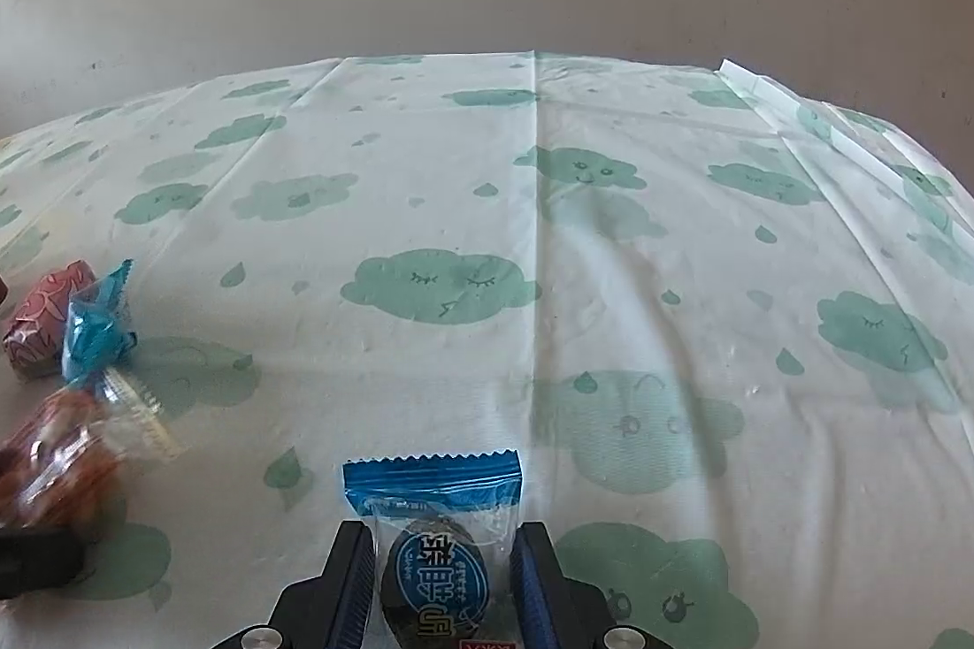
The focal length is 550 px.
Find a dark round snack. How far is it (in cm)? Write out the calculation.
Position in the image: (434, 590)
Opposite edges: (383, 572), (487, 607)
Apparent size = sqrt((487 - 383)^2 + (607 - 572)^2) = 110 px
Physical size: about 2.3 cm
Distance from the camera = focal length * physical size / apparent size = 550 * 2.3 / 110 = 11.5 cm
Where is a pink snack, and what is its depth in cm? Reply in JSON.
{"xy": [36, 326], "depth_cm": 17.7}
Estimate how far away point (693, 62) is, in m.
0.87
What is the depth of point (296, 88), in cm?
40.0
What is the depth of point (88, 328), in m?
0.16
